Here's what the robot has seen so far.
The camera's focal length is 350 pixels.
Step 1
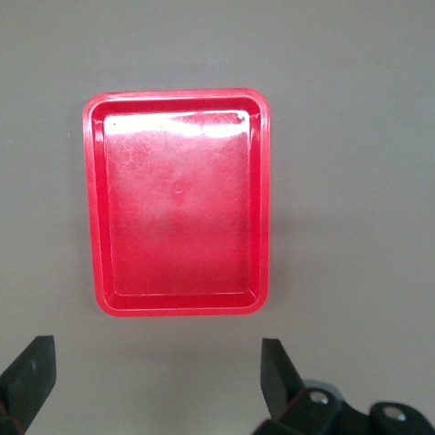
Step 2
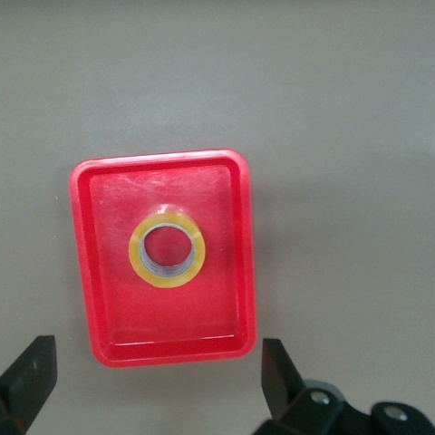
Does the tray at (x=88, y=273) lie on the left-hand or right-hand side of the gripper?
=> left
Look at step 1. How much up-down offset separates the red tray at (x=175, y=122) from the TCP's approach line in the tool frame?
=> up by 6.3 inches
